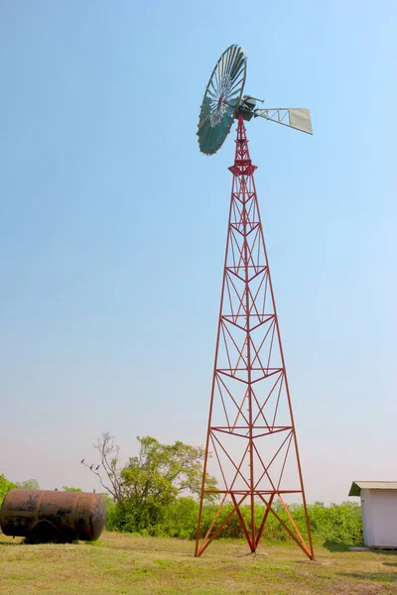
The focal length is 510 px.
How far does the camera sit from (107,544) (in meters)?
18.7

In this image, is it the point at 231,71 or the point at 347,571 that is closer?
the point at 347,571

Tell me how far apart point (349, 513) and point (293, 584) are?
50.4ft

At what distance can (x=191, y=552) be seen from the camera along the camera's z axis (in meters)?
17.5

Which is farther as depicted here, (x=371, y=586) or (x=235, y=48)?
(x=235, y=48)

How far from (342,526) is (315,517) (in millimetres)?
1344

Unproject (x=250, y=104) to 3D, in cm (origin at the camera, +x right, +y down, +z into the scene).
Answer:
(193, -716, 1902)

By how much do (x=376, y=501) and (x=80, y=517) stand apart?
11862 millimetres

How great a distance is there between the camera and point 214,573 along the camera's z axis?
41.4 ft

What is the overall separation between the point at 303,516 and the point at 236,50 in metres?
21.3

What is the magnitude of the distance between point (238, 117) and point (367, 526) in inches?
674

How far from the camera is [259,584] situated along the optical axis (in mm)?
11305

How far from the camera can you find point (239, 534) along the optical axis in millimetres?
23906

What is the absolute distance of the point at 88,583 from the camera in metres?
10.9

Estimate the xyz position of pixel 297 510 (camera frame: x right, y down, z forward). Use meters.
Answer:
(4.99, 10.75, 25.88)

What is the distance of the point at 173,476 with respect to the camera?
27141 mm

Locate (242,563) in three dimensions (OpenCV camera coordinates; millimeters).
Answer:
(1198, 7231, 13906)

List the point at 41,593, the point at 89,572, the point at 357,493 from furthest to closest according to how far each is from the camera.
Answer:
the point at 357,493 → the point at 89,572 → the point at 41,593

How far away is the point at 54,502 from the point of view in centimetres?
1647

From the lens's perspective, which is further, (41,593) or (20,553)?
(20,553)

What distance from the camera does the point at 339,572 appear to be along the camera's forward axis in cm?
1304

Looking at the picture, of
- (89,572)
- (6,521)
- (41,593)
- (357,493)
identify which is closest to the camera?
(41,593)

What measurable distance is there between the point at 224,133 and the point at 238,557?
14.3 meters
